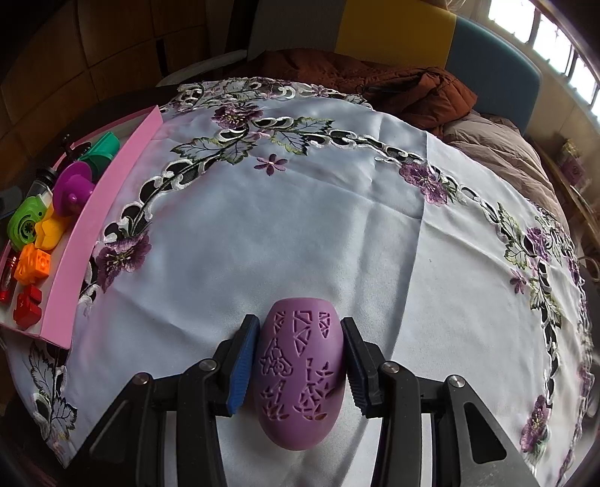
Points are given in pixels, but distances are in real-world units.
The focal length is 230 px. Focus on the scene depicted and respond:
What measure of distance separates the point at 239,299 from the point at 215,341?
0.091 ft

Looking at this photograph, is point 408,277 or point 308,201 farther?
point 308,201

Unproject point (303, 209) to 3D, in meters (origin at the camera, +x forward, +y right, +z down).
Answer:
(0.162, 0.004, -0.037)

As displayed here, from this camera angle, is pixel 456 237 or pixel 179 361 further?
pixel 456 237

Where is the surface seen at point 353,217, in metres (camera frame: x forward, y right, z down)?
(0.164, 0.040, -0.033)

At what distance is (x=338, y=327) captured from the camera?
0.10m

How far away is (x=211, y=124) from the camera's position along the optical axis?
21.9 centimetres

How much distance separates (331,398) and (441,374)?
0.08 metres

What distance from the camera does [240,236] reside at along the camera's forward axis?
14.6cm

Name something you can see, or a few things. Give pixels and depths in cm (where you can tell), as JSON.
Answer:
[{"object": "white embroidered tablecloth", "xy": [300, 224], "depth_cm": 15.6}, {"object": "box", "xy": [85, 231]}, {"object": "brown jacket", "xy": [375, 86], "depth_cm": 40.2}]

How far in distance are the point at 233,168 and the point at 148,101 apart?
372 mm

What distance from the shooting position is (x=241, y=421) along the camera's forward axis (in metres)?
0.09

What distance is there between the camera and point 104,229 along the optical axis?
14.3 cm

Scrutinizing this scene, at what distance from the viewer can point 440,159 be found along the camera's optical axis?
22.6 cm

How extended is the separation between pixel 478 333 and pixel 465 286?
3.9 centimetres

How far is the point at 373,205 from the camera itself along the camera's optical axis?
172 mm

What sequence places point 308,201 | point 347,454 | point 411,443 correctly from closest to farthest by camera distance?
point 411,443 < point 347,454 < point 308,201

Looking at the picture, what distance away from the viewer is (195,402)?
5.7cm
